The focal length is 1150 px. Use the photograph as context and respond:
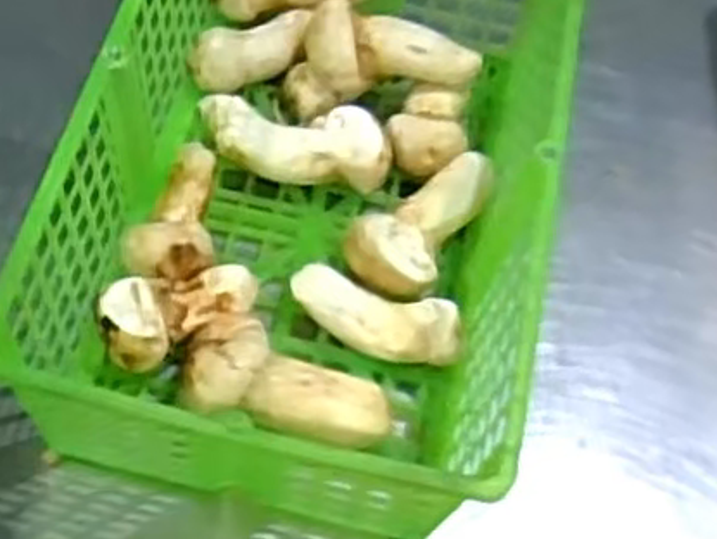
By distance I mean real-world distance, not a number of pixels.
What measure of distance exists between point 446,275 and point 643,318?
0.337 ft

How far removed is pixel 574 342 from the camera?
591 mm

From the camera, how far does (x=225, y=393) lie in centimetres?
50.4

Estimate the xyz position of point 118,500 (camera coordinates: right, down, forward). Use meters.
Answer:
(-0.110, 0.105, 0.517)

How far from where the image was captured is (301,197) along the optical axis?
24.26 inches

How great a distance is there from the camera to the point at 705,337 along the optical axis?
0.602 metres

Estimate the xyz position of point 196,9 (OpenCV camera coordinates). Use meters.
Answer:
(-0.093, -0.148, 0.653)

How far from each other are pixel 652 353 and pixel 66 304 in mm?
291

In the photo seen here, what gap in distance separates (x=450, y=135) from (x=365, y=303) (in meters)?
0.115

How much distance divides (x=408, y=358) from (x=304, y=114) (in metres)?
0.158

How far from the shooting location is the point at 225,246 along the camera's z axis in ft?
1.954

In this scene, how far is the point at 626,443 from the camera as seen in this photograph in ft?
1.874

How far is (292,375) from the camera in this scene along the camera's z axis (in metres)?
0.522

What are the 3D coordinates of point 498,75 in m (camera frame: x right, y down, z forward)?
(0.081, -0.113, 0.679)

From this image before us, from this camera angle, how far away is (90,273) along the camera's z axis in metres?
0.540

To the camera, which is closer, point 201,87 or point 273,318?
point 273,318

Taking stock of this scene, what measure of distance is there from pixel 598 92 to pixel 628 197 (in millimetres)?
73

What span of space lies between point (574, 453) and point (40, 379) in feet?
0.877

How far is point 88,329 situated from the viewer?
1.790 ft

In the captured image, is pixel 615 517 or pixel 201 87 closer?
pixel 615 517
